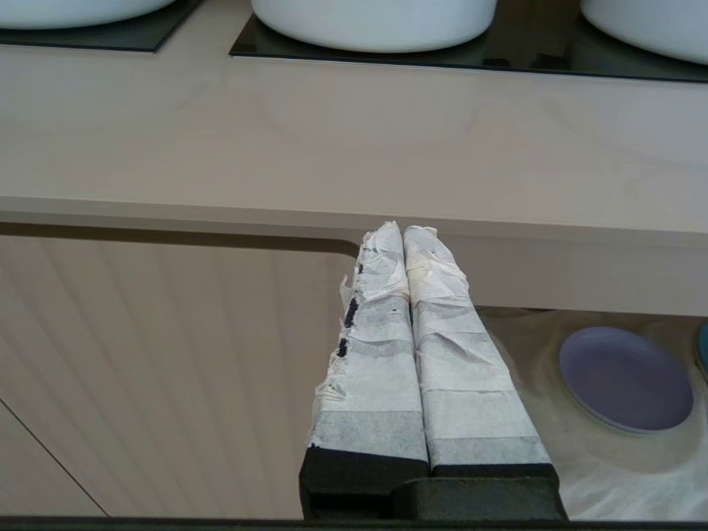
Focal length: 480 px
Could you estimate how far the point at (535, 32) is from the camera?
Options: 2473 millimeters | 1266 millimeters | 648 millimeters
Answer: 648 millimeters
distance the point at (129, 352) and the point at (437, 154)
Options: 653 millimeters | 350 millimeters
Answer: 350 millimeters
Quick check: how far is the point at (527, 96) from the point at (535, 32)?
Options: 38 millimeters | 203 millimeters | 116 millimeters | 66 millimeters
Answer: 203 millimeters
How much greater is the camera distance to the point at (641, 96) than to the point at (437, 154)?
Options: 177 millimeters | 105 millimeters | 297 millimeters
Answer: 105 millimeters
The point at (28, 348) or the point at (631, 172), which one's closer?
Options: the point at (631, 172) | the point at (28, 348)
Answer: the point at (631, 172)
Looking at this photo, what's the depth of the point at (129, 352)?
Options: 156 millimeters | 226 millimeters | 327 millimeters | 474 millimeters
Answer: 474 millimeters
